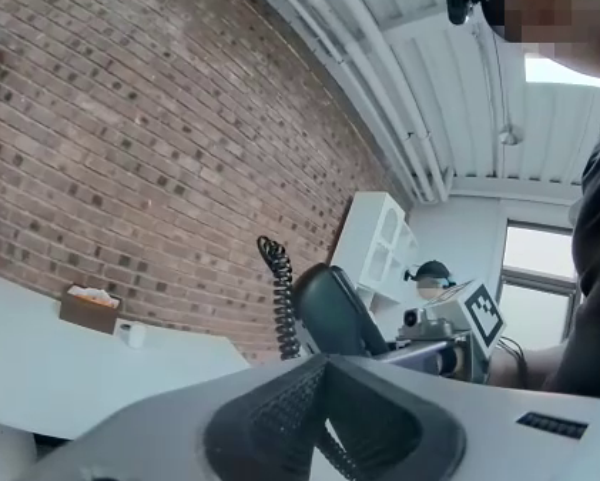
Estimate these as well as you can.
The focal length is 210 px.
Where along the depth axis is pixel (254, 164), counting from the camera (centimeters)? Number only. 110
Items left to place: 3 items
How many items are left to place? There are 3 items left to place.
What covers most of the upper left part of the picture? It is a brick wall.
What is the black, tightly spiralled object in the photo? It is a coiled cable.
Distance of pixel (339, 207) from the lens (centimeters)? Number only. 160
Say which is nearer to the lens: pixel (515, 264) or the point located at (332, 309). point located at (332, 309)
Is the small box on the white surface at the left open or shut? The small box is open at the top.
